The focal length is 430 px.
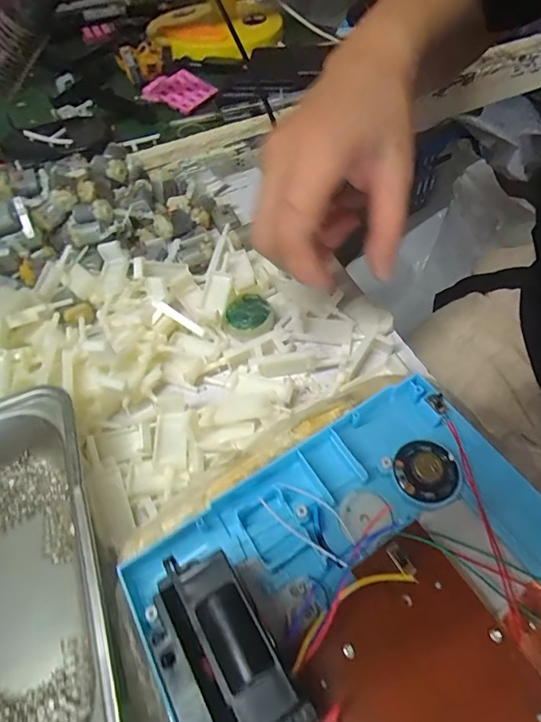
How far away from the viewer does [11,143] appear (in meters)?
0.44

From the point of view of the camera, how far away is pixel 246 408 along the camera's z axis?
0.25 metres

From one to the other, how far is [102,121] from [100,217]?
0.23 m

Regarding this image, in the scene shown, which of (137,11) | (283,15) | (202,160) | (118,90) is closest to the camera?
(202,160)

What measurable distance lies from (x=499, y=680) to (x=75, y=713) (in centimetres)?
16.4

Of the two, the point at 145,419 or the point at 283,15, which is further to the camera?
the point at 283,15

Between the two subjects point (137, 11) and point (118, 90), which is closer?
point (118, 90)

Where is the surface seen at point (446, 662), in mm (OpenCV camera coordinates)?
(63, 108, 158)

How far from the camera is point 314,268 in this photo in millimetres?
215

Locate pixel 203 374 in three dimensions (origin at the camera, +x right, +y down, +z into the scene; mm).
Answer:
(-42, 8, 274)

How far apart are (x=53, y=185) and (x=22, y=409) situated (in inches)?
7.30

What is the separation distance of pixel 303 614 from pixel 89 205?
1.012 ft

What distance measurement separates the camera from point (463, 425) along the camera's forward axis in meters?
0.20

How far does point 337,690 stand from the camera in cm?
15.6

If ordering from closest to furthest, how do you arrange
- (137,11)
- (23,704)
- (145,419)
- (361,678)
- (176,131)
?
(361,678), (23,704), (145,419), (176,131), (137,11)

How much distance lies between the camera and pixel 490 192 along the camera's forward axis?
0.61 metres

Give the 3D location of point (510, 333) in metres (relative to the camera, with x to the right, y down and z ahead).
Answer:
(0.191, -0.022, 0.336)

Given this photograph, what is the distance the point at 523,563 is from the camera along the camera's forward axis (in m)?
0.18

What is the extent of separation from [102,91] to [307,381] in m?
0.49

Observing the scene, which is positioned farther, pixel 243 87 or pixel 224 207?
pixel 243 87

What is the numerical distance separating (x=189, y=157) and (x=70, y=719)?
409mm

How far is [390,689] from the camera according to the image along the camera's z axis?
15.6 cm

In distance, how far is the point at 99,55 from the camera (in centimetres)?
59.5
